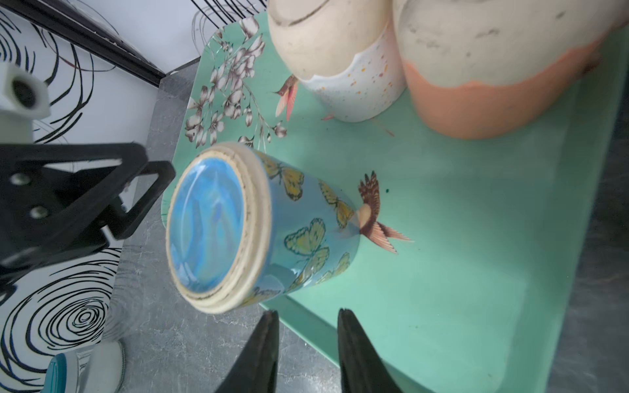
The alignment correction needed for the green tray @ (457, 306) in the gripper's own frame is 0.10 metres to the right and 0.03 metres down.
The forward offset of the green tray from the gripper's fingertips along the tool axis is 0.03 metres.
